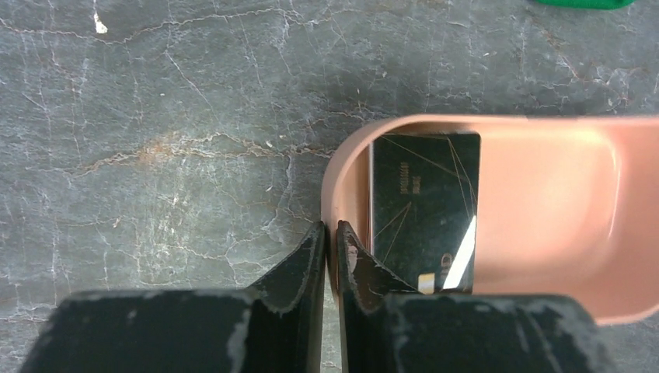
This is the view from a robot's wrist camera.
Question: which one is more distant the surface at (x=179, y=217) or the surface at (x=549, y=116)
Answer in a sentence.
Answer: The surface at (x=549, y=116) is the more distant one.

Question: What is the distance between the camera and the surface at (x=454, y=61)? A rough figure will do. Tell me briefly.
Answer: 0.17 metres, roughly.

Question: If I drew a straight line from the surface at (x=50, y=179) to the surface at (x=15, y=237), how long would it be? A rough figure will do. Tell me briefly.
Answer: roughly 0.03 metres

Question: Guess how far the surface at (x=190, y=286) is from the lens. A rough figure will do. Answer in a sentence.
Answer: It's roughly 0.17 metres from the lens.

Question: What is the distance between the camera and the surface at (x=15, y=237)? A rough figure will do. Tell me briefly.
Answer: 0.15 metres or so.

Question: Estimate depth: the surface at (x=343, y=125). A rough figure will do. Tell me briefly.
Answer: Approximately 0.17 metres.

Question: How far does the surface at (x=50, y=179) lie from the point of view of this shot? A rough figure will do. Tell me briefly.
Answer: Roughly 0.15 metres.

